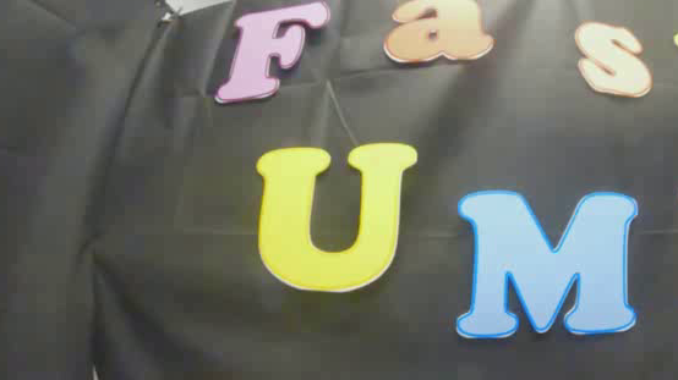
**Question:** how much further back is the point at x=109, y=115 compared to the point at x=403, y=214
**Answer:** Approximately 23.1 centimeters.

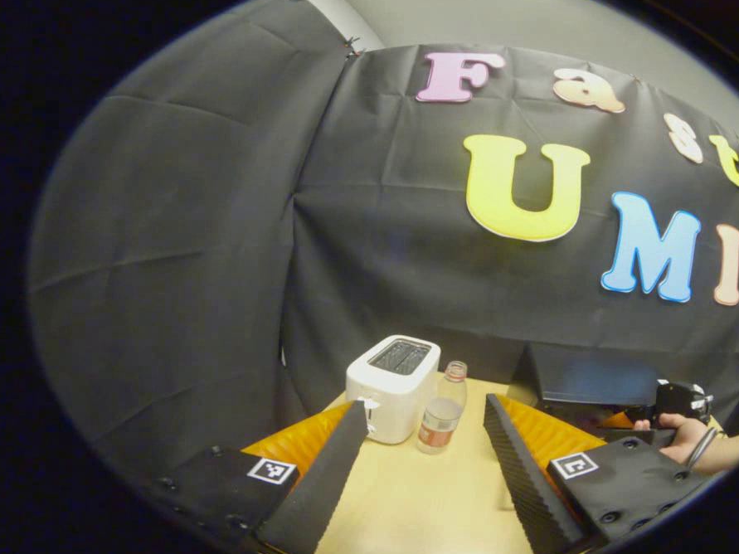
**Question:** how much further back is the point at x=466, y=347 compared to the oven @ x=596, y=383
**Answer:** Approximately 39.2 centimeters.

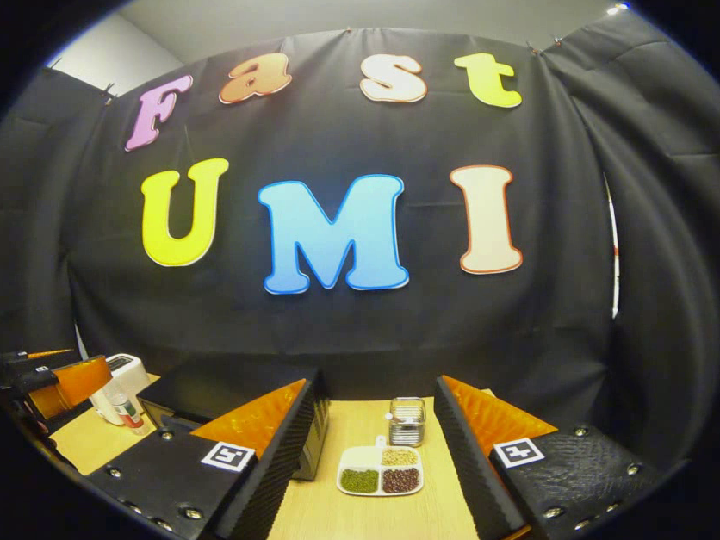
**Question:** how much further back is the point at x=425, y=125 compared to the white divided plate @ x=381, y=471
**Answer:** Approximately 20.7 centimeters.

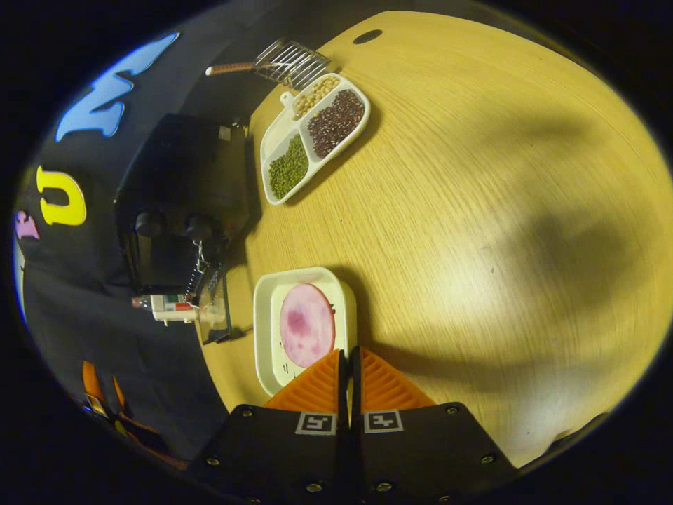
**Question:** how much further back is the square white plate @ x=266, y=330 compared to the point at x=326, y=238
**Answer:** Approximately 3.0 centimeters.

